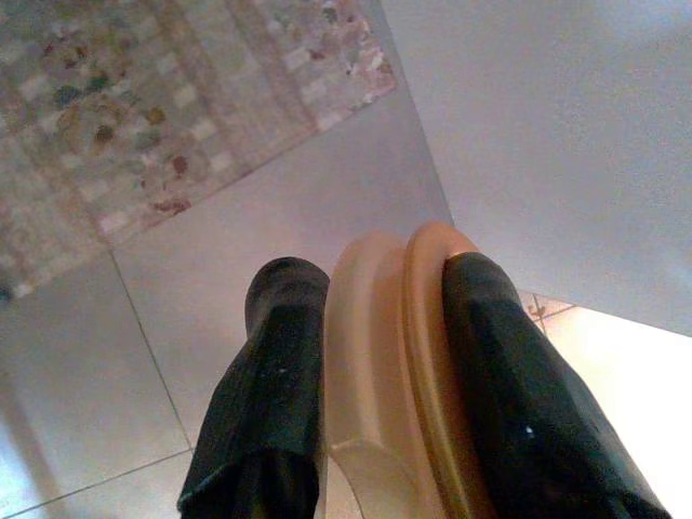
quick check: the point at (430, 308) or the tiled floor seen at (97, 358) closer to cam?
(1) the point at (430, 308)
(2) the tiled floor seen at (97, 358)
(1)
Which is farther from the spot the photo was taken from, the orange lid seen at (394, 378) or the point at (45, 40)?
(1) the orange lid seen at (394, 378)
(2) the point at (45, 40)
(2)
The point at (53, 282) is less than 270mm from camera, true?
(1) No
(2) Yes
(1)
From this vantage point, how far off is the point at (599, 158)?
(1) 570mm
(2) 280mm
(2)
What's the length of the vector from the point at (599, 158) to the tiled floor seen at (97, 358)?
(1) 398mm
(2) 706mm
(2)
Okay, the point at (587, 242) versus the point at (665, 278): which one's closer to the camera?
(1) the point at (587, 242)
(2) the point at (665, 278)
(2)
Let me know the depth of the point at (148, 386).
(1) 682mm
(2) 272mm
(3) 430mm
(1)
